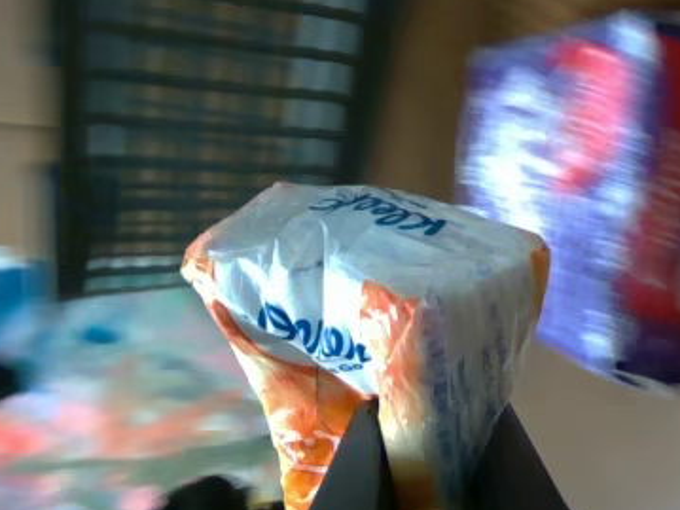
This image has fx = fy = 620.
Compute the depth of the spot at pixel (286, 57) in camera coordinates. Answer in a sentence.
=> The distance between the lens and the spot at pixel (286, 57) is 52.6 cm.
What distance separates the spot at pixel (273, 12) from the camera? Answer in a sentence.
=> The distance between the lens and the spot at pixel (273, 12) is 50.6 cm.
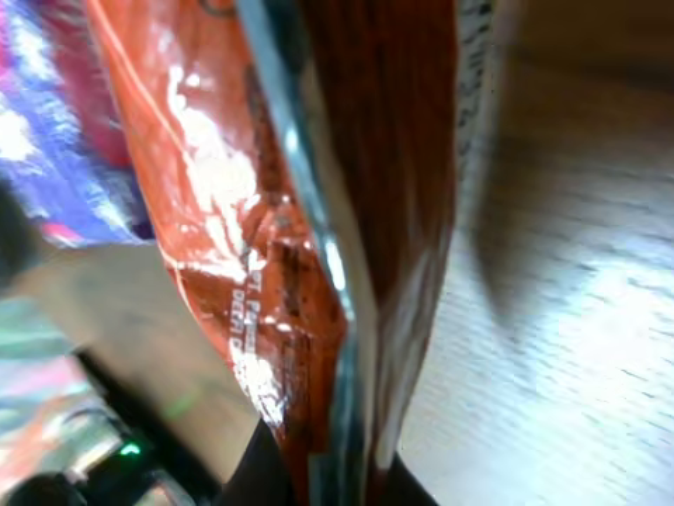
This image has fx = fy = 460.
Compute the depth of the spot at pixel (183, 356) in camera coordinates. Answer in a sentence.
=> The distance between the lens and the spot at pixel (183, 356) is 32.7 cm.
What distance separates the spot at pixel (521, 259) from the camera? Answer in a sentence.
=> The distance between the lens and the spot at pixel (521, 259) is 11.3 cm.
